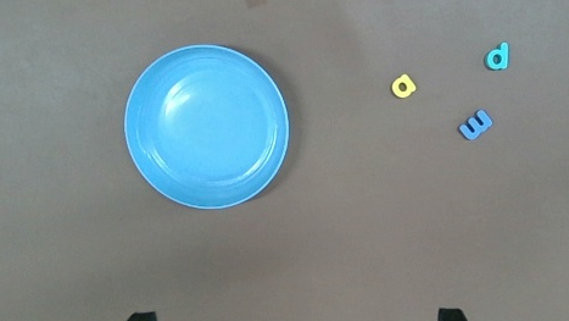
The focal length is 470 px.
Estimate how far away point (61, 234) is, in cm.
61.2
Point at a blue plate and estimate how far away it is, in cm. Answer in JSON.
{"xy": [206, 125], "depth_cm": 58.5}
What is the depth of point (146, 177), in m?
0.574
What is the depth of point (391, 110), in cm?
58.5
